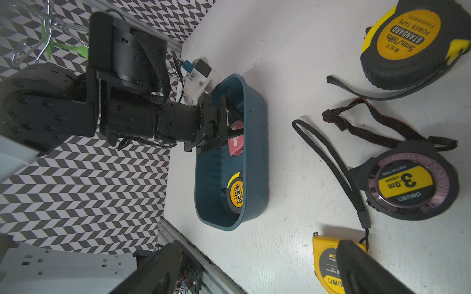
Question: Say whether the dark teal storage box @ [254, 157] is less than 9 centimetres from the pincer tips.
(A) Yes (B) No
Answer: (B)

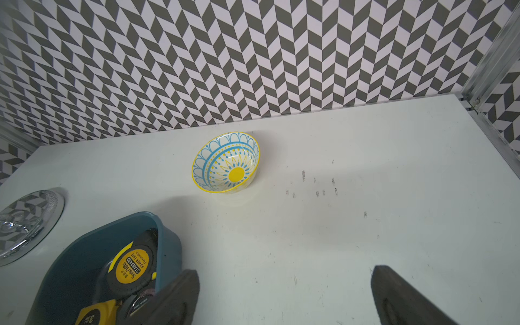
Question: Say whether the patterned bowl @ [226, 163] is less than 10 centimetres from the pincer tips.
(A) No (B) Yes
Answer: (A)

